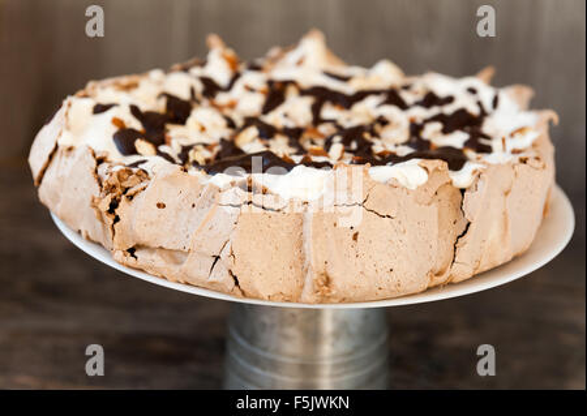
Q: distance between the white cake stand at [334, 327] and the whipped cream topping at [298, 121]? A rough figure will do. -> 13 centimeters.
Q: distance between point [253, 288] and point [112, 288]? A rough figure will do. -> 27 centimeters.
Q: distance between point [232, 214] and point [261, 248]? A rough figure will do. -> 2 centimeters.
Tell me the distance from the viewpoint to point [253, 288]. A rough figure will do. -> 54 centimeters.
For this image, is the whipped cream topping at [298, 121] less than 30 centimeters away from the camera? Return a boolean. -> False
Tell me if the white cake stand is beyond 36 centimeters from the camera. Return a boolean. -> True
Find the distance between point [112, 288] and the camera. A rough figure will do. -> 79 centimeters.
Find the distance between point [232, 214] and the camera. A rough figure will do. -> 54 centimeters.
